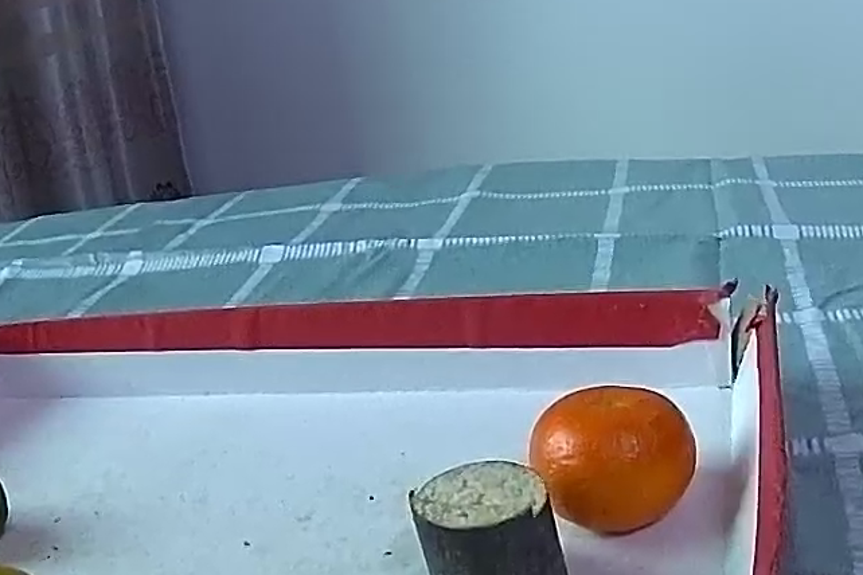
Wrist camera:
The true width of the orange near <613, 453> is 45 mm.
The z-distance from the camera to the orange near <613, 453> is 260 mm.
